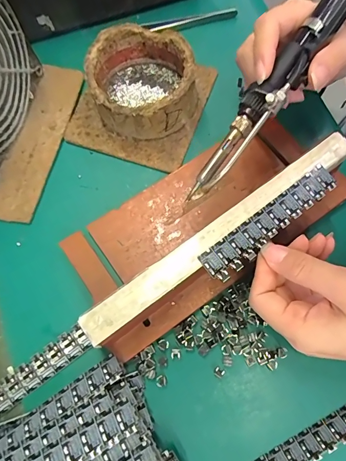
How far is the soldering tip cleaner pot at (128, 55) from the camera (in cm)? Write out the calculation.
Edges: (136, 24), (136, 139)
Physical size ≈ 9.3 cm
Size in the image = 139 − 24 = 115 px
Focal length ≈ 350 px
Distance from the camera = focal length × physical size / size in the image = 350 × 9.3 / 115 = 28.3 cm
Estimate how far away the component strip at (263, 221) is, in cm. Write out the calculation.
Edges: (207, 271), (332, 177)
Physical size ≈ 10.5 cm
Size in the image = √((332 − 207)² + (271 − 177)²) = 156 px
Distance from the camera = focal length × physical size / size in the image = 350 × 10.5 / 156 = 23.6 cm
